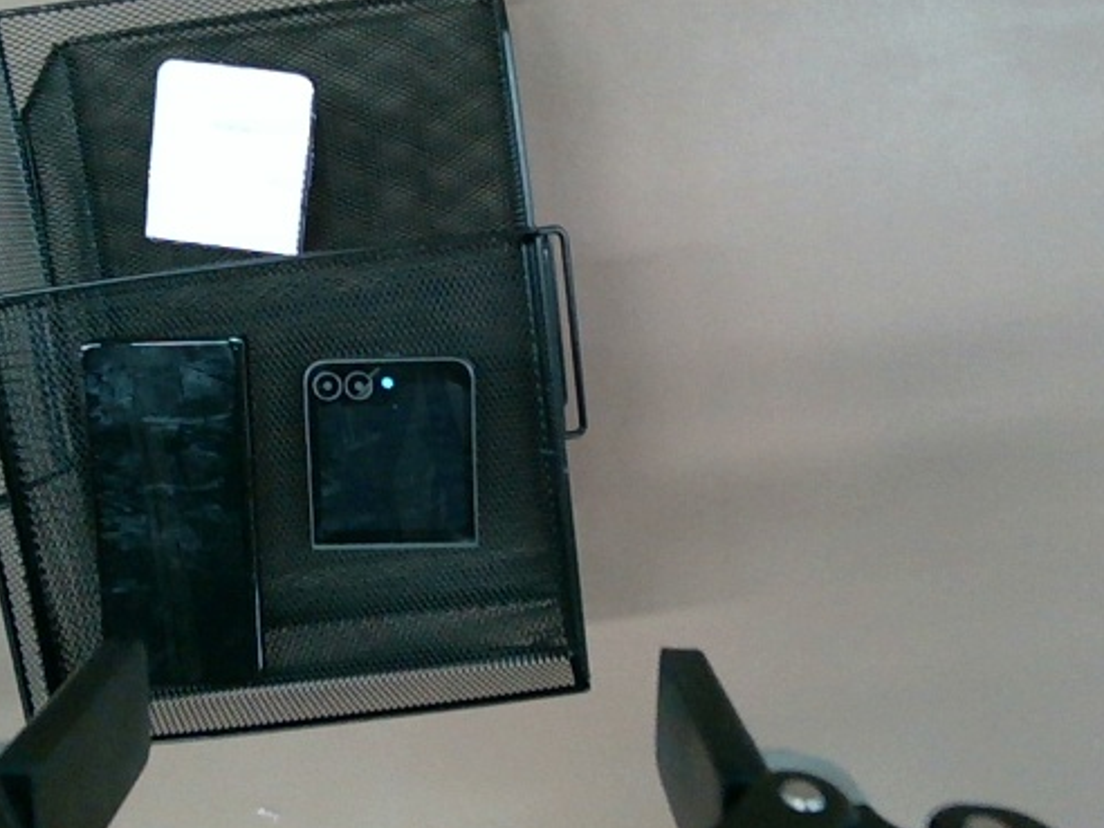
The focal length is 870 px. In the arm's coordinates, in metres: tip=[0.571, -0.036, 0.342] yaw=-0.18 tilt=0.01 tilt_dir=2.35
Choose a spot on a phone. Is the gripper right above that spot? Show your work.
Phone: at (389, 418)
Where the gripper would land: (442, 443)
Error right in the picture ≈ -0.022 m
Error up in the picture ≈ 0.011 m
Picture right, in the arm's axes = (cos(yaw), sin(yaw)) = (cos(-0.18), sin(-0.18)) = (0.984, -0.179)
Picture up, in the arm's axes = (-sin(yaw), cos(yaw)) = (0.179, 0.984)
Move = error right · picture right + error up · picture up = -0.022 · (0.984, -0.179) + 0.011 · (0.179, 0.984) = (-0.020, 0.015) m
Target = tip + move = (0.571, -0.036) + (-0.020, 0.015) = (0.551, -0.021) m
Length of the move = √((-0.020)² + 0.015²) = 0.025 m
Lined up (within 0.02 m)? 0.025 ≥ 0.02, so no
